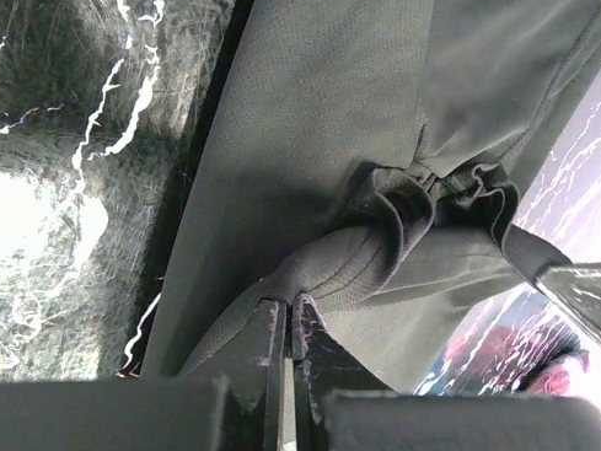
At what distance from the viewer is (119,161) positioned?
0.152 metres

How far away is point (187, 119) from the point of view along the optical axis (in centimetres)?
15.8

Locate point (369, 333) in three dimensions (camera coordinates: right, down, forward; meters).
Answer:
(0.040, 0.064, 0.280)

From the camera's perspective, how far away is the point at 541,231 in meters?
0.373

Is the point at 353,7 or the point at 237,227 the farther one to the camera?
the point at 237,227

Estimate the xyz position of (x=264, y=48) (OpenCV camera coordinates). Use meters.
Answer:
(-0.011, -0.054, 0.148)

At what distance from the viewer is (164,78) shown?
0.480 feet

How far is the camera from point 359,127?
0.183 meters

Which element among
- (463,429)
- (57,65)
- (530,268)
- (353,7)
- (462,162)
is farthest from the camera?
(530,268)

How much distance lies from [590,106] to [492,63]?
138mm

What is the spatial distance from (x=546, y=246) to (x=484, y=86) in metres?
0.107

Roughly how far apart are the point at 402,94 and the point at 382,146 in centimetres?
2.2

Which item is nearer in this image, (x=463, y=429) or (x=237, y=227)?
(x=463, y=429)

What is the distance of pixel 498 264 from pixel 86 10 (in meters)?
0.232

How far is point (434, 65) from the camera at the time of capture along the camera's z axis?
19.0cm

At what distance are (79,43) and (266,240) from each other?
93 mm

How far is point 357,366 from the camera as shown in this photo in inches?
3.39

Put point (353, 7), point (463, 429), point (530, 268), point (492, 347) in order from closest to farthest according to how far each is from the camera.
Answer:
point (463, 429) < point (353, 7) < point (530, 268) < point (492, 347)

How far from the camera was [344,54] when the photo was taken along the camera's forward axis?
16.3 centimetres

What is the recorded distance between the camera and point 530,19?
210 millimetres

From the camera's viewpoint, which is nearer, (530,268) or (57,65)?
(57,65)

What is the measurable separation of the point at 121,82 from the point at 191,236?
5.7cm

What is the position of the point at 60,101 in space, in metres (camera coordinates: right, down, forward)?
(-0.067, -0.035, 0.133)
